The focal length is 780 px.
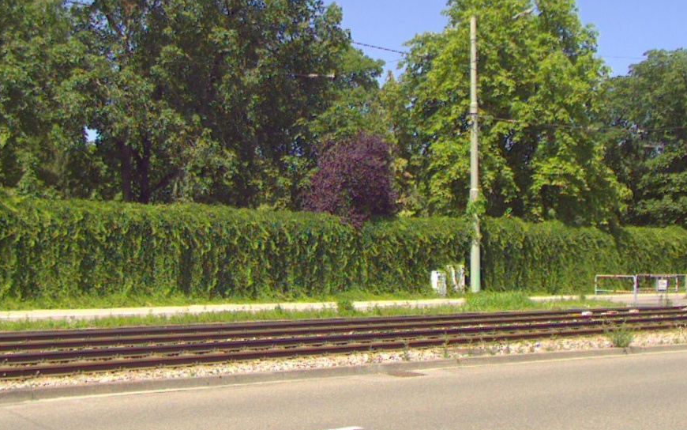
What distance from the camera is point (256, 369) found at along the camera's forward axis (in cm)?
994

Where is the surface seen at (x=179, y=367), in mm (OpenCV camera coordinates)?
(-2125, 1886, 9808)

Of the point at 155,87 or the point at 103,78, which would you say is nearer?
the point at 103,78

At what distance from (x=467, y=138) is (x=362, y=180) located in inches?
223

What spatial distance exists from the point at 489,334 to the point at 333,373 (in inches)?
248

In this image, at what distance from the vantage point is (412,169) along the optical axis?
1976 inches

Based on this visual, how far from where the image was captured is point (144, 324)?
15801 mm

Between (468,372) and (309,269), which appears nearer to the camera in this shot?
(468,372)

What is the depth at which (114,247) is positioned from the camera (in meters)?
21.6

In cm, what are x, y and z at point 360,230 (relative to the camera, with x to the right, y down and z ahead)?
(52, 52, 2789)

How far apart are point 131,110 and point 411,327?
16.1 metres

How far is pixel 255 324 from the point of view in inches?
624

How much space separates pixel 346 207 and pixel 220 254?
219 inches

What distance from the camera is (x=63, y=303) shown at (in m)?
19.5

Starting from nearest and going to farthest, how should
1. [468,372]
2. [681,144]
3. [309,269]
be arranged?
[468,372]
[309,269]
[681,144]

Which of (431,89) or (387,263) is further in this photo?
(431,89)

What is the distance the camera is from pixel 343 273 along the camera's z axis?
27350 mm

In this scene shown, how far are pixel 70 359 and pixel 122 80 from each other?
2304 cm

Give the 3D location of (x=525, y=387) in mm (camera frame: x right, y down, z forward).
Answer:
(2040, 1906, 9251)

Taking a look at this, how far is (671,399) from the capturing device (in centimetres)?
871

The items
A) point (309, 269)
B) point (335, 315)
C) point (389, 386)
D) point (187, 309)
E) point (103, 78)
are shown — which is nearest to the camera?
point (389, 386)

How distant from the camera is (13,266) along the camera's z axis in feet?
64.6

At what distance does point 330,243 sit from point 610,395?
18362mm
